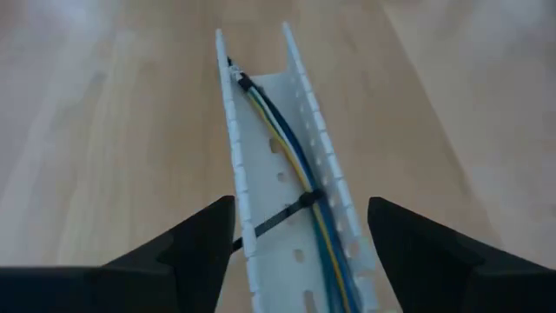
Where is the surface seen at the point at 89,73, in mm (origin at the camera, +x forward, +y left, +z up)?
(231, 159, 71)

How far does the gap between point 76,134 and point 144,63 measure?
8.1cm

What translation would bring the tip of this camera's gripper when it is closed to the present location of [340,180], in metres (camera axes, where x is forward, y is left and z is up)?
(0.032, -0.020, 0.008)

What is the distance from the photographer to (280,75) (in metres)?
0.23

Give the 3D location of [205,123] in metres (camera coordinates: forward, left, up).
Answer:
(0.207, 0.055, 0.026)

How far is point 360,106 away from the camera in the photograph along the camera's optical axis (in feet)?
0.71

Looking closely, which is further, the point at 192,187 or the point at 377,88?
the point at 377,88

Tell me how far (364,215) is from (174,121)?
0.489 feet

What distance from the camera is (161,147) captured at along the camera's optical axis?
19.7cm

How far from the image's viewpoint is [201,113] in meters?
0.21

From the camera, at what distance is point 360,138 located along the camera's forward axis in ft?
0.67

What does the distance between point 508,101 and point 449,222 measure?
12.5 centimetres

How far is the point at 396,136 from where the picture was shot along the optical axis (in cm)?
20.4

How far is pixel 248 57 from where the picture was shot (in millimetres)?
243

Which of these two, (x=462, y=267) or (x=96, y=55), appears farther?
(x=96, y=55)

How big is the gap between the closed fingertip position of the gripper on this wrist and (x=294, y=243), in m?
0.06

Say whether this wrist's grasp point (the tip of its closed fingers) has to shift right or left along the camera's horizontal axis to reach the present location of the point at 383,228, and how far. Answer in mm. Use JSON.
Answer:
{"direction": "right", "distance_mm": 25}

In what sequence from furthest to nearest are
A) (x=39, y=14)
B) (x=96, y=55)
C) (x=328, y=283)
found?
(x=39, y=14) → (x=96, y=55) → (x=328, y=283)

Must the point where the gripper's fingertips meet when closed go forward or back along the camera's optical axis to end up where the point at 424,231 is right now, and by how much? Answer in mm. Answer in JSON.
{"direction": "back", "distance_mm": 35}

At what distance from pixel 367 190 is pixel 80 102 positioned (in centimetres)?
22.4

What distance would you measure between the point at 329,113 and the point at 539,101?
0.17 metres

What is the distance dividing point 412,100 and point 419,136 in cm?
3.5

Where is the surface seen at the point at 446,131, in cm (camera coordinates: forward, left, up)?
(20.7, -12.4, 2.0)

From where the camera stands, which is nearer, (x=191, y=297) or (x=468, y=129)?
(x=191, y=297)

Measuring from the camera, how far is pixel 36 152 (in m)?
0.19

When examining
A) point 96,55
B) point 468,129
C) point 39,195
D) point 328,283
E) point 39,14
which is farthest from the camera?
point 39,14

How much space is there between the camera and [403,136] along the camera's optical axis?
0.670 feet
